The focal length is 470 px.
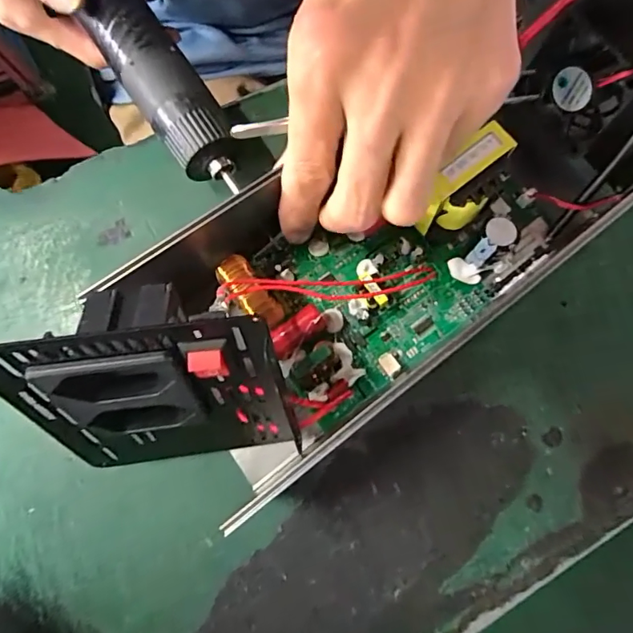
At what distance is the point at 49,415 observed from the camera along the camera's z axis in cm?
18.0

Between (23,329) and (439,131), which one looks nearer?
(439,131)

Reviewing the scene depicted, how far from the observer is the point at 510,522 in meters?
0.21

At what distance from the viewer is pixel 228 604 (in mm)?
218

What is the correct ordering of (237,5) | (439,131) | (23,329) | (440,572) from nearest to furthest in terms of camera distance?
(439,131)
(440,572)
(23,329)
(237,5)

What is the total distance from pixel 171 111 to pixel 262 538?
198 mm

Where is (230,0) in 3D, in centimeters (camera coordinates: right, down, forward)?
(-6.2, -23.3, 32.5)

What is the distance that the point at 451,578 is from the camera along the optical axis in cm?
21.3

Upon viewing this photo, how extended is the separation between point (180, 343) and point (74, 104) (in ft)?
3.94

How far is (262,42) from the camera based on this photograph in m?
0.36

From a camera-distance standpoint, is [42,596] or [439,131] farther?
[42,596]

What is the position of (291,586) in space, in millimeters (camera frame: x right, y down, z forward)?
(-9, 112, 218)

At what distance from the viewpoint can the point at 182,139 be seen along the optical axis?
223 millimetres

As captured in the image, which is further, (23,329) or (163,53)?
(23,329)

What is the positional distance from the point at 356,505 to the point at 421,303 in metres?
0.10

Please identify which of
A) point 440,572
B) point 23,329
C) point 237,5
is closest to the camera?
point 440,572

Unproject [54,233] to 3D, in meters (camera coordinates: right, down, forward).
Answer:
(-0.133, -0.045, 0.254)

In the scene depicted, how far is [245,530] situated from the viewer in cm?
22.3

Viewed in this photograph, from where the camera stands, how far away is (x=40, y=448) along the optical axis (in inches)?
9.25

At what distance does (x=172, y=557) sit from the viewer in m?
0.22

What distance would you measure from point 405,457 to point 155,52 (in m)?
0.23

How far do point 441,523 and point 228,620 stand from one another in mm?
97

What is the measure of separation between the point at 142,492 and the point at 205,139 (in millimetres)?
162
